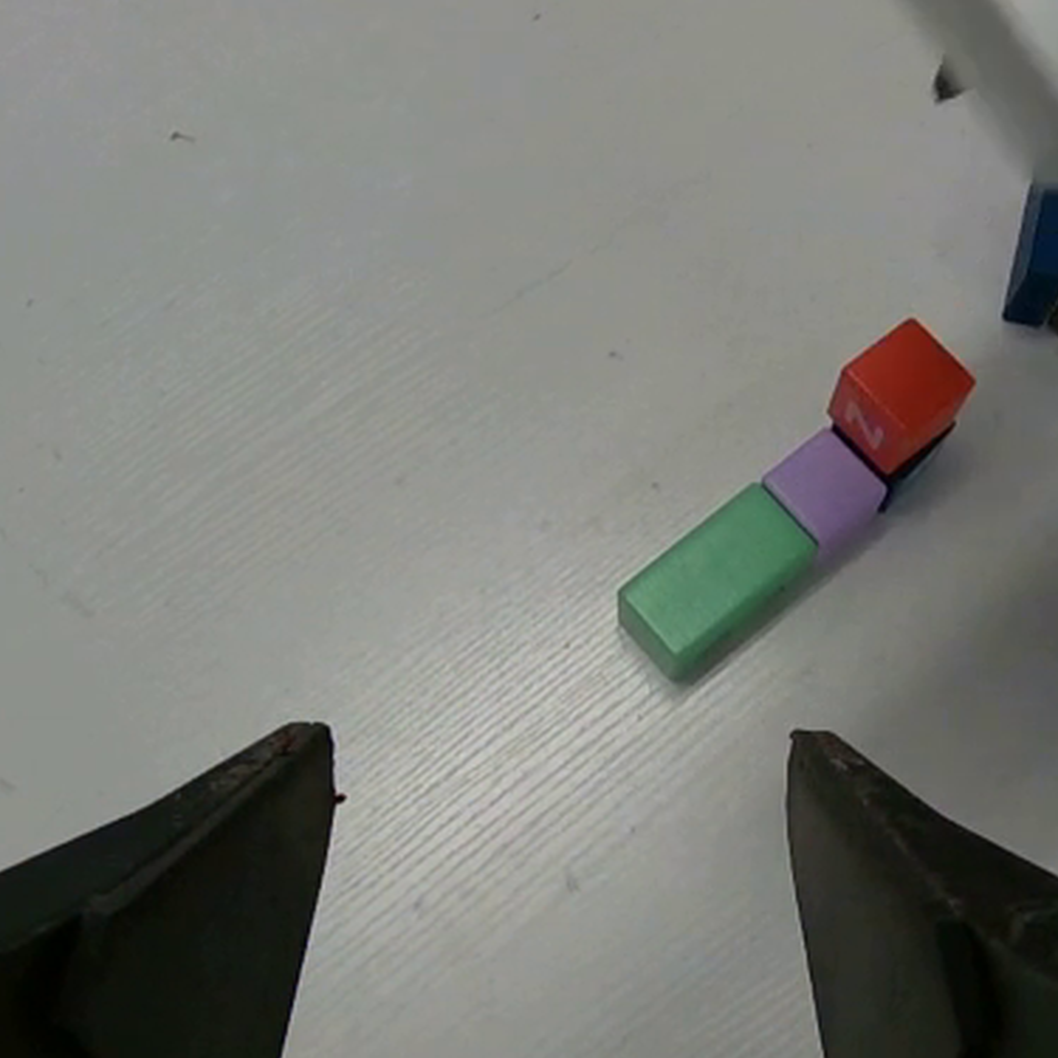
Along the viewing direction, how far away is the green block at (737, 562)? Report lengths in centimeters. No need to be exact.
35
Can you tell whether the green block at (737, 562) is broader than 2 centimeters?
Yes
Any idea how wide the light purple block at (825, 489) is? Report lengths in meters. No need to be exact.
0.03
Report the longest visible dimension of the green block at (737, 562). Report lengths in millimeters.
63
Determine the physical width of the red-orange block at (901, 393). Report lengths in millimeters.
40
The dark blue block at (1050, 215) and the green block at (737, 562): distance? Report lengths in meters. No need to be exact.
0.17
